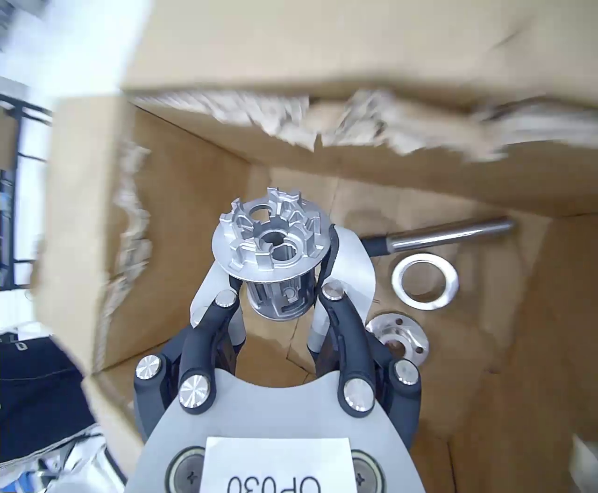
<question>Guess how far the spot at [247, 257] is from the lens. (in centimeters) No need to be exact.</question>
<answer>25</answer>
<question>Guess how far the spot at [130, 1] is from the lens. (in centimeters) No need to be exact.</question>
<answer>147</answer>
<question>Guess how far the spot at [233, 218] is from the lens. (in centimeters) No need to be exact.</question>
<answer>27</answer>
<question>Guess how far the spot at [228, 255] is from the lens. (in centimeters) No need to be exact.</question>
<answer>26</answer>
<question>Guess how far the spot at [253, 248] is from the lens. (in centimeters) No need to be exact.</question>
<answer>25</answer>
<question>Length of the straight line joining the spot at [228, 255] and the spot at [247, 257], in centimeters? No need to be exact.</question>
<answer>2</answer>
